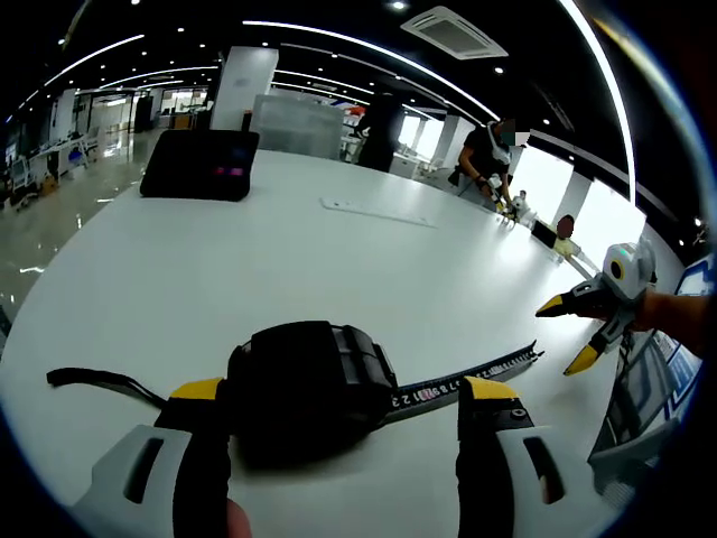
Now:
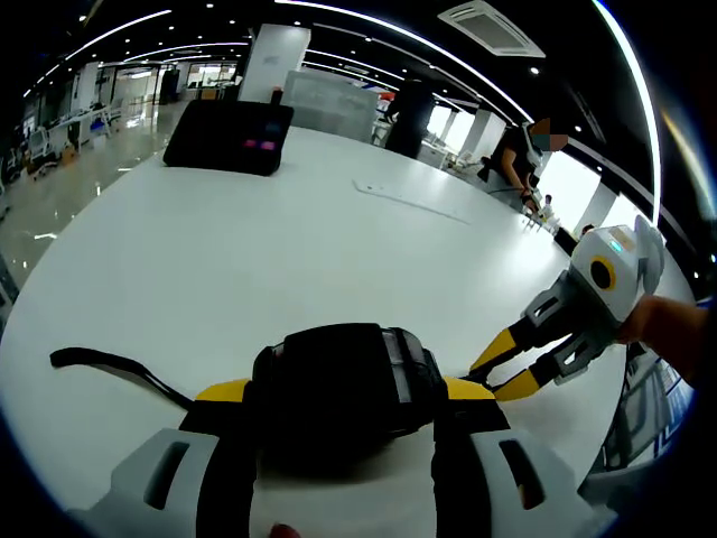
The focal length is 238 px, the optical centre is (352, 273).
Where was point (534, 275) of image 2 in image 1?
[512, 272]
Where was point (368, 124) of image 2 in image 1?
[336, 141]
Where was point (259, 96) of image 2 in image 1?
[230, 120]
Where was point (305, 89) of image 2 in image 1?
[273, 111]
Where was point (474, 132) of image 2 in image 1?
[444, 138]
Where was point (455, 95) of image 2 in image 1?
[423, 104]
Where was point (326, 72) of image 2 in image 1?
[295, 91]
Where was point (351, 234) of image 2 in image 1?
[320, 252]
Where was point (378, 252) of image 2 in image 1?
[347, 267]
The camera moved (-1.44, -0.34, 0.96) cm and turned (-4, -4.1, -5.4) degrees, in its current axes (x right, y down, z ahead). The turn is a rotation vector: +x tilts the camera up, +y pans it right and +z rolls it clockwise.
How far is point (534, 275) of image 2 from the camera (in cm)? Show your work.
In image 1: (512, 272)
Lens distortion: too large to triangulate
Depth by eye ≈ 47.9 cm
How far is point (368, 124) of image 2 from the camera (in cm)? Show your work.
In image 1: (336, 141)
Lens distortion: too large to triangulate
Depth by eye ≈ 101.0 cm
